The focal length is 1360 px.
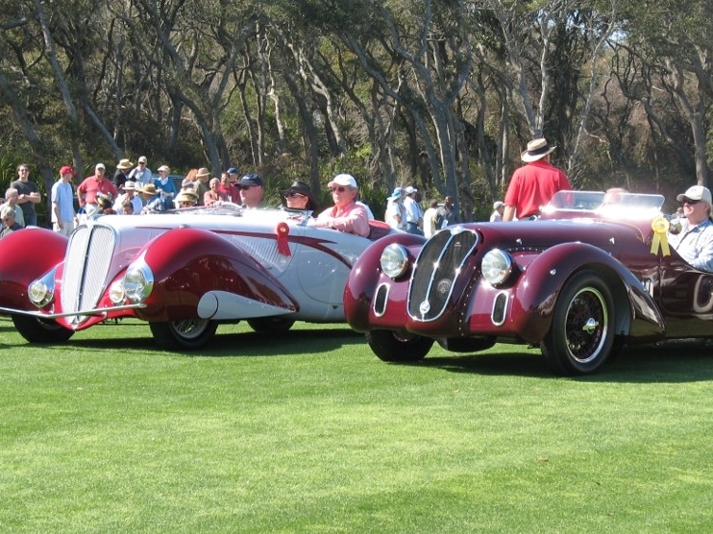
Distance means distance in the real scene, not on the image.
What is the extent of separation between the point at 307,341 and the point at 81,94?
119ft

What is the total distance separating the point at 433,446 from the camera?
6806 millimetres

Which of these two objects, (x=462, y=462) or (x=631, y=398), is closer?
(x=462, y=462)

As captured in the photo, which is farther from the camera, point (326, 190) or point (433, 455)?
point (326, 190)

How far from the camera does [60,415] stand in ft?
25.6

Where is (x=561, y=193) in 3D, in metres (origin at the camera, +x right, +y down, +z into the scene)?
(1.69, -0.61, 11.11)

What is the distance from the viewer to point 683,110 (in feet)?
218

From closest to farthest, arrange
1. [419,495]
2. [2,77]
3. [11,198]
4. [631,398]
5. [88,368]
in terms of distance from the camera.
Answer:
[419,495] < [631,398] < [88,368] < [11,198] < [2,77]

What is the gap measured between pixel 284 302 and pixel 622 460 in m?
6.01

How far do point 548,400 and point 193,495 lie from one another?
10.5 ft

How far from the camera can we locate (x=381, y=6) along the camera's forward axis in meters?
43.9

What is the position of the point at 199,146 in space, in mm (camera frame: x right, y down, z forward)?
(-6521, -5010, 56554)

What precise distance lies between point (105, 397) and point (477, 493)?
11.4ft

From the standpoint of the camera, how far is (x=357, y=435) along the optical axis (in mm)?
7097

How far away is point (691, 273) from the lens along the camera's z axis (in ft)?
34.5

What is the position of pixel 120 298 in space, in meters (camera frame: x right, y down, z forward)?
(-1.91, 0.25, 11.05)

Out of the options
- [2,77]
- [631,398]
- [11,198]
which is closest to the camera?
[631,398]

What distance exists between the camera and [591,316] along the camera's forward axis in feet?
31.7

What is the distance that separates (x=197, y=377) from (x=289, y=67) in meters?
44.5

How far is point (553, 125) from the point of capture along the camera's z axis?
59530 millimetres

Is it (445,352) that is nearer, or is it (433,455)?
(433,455)

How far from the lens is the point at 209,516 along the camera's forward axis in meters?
5.35

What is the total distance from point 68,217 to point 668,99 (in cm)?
5105
